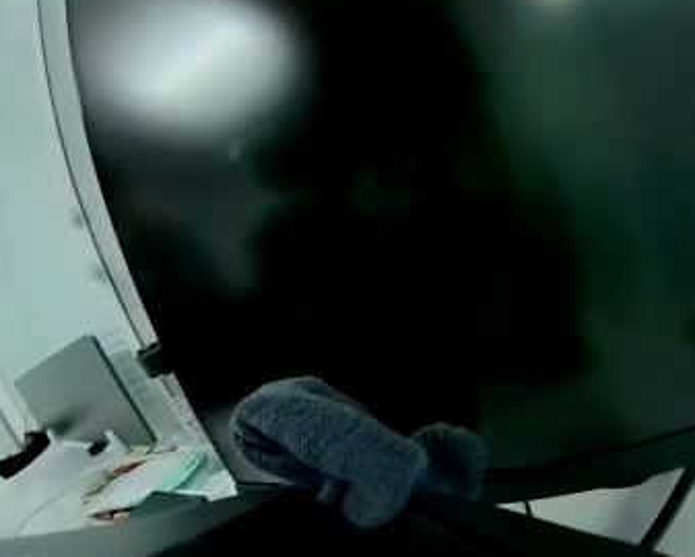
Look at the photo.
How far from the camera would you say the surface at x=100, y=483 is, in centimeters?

~42.8 centimeters

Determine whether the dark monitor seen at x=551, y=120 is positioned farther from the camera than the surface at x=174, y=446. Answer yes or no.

no

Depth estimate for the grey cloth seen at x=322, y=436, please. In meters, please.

~0.081 meters

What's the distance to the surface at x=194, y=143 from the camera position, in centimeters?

~12.5 centimeters

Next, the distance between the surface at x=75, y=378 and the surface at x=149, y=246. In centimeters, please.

~64.8 centimeters

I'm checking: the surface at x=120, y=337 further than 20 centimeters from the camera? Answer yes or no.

yes

